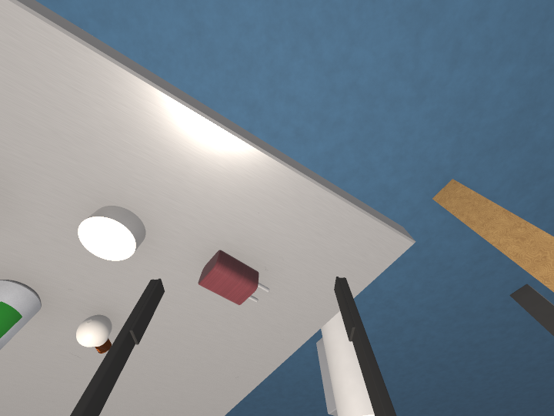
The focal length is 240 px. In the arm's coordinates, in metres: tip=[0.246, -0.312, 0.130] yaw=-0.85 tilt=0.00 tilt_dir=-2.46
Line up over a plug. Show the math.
Plug: pixel (230, 278)
Spot straight below the gripper: (256, 222)
Offset right in the image: about -0.023 m
Offset up in the image: about -0.043 m
Image right, in the arm's axes = (cos(yaw), sin(yaw)) = (cos(-0.85), sin(-0.85)) = (0.660, -0.751)
Image up, in the arm's axes = (-sin(yaw), cos(yaw)) = (0.751, 0.660)
Move = offset right * image right + offset up * image up = -0.023 * (0.660, -0.751) + (-0.043) * (0.751, 0.660) = (-0.047, -0.011) m
Target = tip + move = (0.246, -0.312) + (-0.047, -0.011) = (0.199, -0.323) m
Length of the move = sqrt((-0.047)^2 + (-0.011)^2) = 0.048 m
Lined up before the move (within 0.02 m)? 0.048 >= 0.02, so no
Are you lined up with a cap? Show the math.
Cap: pixel (111, 233)
Spot straight below the gripper: (256, 222)
Offset right in the image: about -0.118 m
Offset up in the image: about 0.002 m
Image right, in the arm's axes = (cos(yaw), sin(yaw)) = (cos(-0.85), sin(-0.85)) = (0.660, -0.751)
Image up, in the arm's axes = (-sin(yaw), cos(yaw)) = (0.751, 0.660)
Move = offset right * image right + offset up * image up = -0.118 * (0.660, -0.751) + 0.002 * (0.751, 0.660) = (-0.076, 0.090) m
Target = tip + move = (0.246, -0.312) + (-0.076, 0.090) = (0.170, -0.222) m
Length of the move = sqrt((-0.076)^2 + 0.090^2) = 0.118 m
Lined up (within 0.02 m)? 0.118 >= 0.02, so no
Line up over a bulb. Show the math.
Bulb: pixel (95, 333)
Spot straight below the gripper: (256, 222)
Offset right in the image: about -0.170 m
Offset up in the image: about -0.121 m
Image right, in the arm's axes = (cos(yaw), sin(yaw)) = (cos(-0.85), sin(-0.85)) = (0.660, -0.751)
Image up, in the arm's axes = (-sin(yaw), cos(yaw)) = (0.751, 0.660)
Move = offset right * image right + offset up * image up = -0.170 * (0.660, -0.751) + (-0.121) * (0.751, 0.660) = (-0.203, 0.048) m
Target = tip + move = (0.246, -0.312) + (-0.203, 0.048) = (0.043, -0.264) m
Length of the move = sqrt((-0.203)^2 + 0.048^2) = 0.209 m
Lined up before the move (within 0.02 m)? 0.209 >= 0.02, so no
